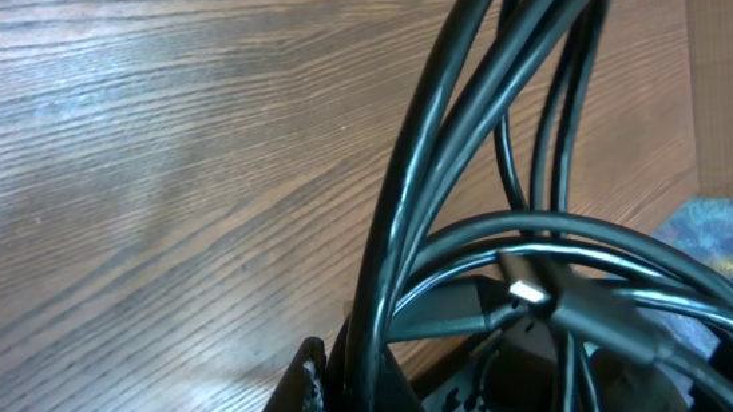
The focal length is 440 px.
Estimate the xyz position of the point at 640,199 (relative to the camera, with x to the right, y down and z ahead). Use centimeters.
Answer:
(36.9, -0.8, 59.3)

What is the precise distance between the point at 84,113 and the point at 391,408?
0.239 m

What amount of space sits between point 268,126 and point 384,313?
0.234 m

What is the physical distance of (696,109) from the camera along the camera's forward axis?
674 mm

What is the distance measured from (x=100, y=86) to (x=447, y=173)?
0.750 feet

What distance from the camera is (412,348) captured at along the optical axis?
0.375m

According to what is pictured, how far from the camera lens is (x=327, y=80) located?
0.311 metres

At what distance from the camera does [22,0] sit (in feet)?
0.688

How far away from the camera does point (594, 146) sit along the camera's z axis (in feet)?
1.700

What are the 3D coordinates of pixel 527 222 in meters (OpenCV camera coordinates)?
(0.047, 0.005, 0.127)

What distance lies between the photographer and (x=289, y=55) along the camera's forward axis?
0.962 feet

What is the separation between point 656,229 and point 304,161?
0.565m

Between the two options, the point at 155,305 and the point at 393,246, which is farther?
the point at 155,305

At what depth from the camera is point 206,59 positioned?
0.861ft

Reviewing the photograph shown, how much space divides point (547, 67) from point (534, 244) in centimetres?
38.5

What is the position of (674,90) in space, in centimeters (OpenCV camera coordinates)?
(44.1, -16.6, 63.0)

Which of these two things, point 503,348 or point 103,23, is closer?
point 103,23

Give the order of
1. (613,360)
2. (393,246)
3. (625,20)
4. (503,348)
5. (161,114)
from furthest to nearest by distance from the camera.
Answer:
(625,20) > (503,348) > (613,360) > (161,114) > (393,246)

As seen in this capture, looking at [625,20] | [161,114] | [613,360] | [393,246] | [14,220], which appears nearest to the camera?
[393,246]

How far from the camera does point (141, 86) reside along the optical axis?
0.243m

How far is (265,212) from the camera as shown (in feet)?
0.952

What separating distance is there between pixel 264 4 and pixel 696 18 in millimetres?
657
